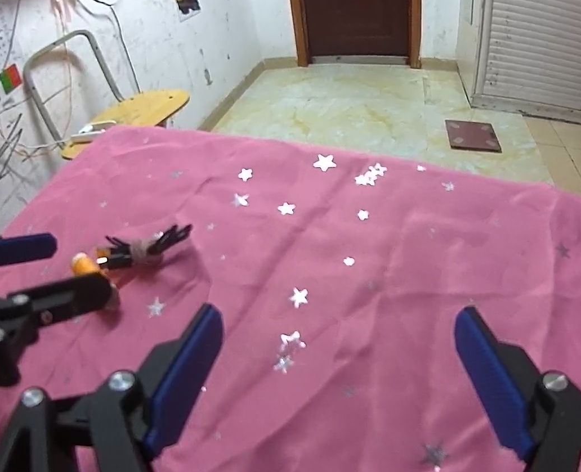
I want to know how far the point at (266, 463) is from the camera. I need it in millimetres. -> 126
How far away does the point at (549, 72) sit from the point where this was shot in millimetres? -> 1346
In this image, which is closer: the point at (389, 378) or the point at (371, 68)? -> point at (389, 378)
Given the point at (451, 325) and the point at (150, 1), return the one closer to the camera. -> point at (451, 325)
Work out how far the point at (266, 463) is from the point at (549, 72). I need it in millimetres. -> 2113
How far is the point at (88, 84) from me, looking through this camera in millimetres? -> 1016
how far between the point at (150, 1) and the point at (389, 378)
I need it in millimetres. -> 1689
